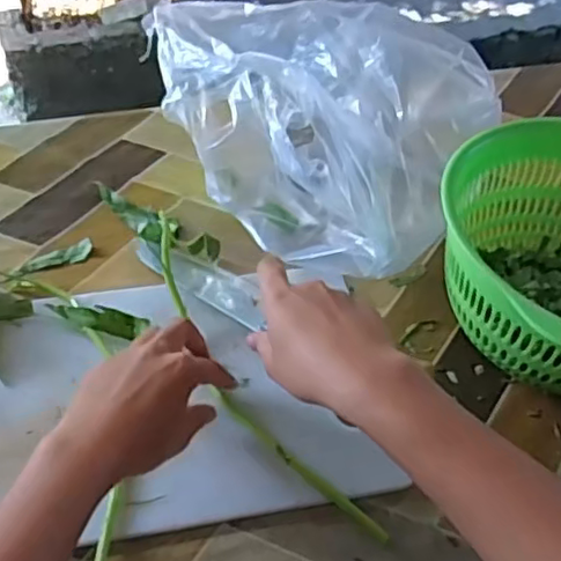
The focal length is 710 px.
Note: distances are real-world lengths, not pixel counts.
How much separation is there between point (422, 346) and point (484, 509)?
23.1 centimetres

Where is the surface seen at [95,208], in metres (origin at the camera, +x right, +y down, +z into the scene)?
(-0.167, -0.064, 0.632)

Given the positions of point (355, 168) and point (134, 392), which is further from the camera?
point (355, 168)

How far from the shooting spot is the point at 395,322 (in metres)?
0.578

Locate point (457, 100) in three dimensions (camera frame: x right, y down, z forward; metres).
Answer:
(0.143, -0.147, 0.595)

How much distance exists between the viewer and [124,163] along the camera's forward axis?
0.675 meters

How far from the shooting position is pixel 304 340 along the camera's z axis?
0.412 m

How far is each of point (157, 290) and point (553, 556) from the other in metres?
0.348

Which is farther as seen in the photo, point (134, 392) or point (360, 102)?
point (360, 102)

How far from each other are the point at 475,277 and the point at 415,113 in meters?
0.196

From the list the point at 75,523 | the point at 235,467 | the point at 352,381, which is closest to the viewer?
the point at 75,523

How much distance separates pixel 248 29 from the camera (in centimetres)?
61.3

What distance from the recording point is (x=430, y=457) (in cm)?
35.8

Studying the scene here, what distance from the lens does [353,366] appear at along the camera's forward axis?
39.3cm

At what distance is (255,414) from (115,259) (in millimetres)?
188

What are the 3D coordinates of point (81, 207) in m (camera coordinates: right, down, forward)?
(-0.181, -0.066, 0.635)

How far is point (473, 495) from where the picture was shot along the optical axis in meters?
0.345

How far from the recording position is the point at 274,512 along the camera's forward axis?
1.510ft

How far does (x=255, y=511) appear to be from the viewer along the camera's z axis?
46.0 centimetres

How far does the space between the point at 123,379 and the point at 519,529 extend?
219 millimetres

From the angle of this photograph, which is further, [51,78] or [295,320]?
[51,78]

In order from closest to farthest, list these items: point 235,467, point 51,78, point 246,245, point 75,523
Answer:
1. point 75,523
2. point 235,467
3. point 246,245
4. point 51,78

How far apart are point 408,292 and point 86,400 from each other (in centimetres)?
29.8
